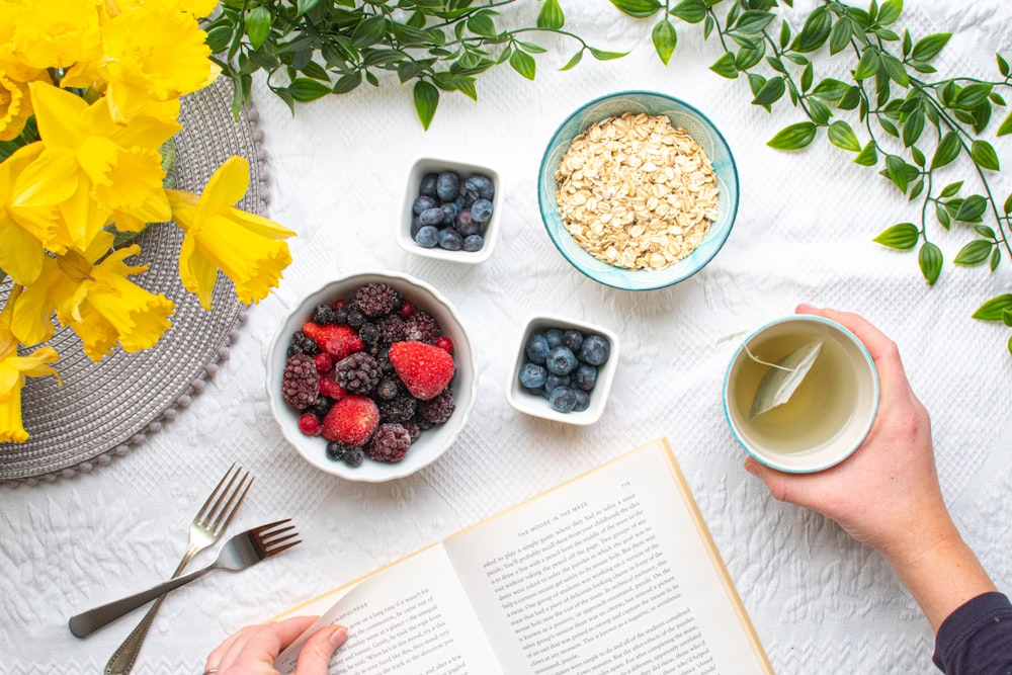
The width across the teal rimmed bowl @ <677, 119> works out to 13.5 cm.
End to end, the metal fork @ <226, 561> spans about 17.0 cm.
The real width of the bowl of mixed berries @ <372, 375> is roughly 13.9 cm.
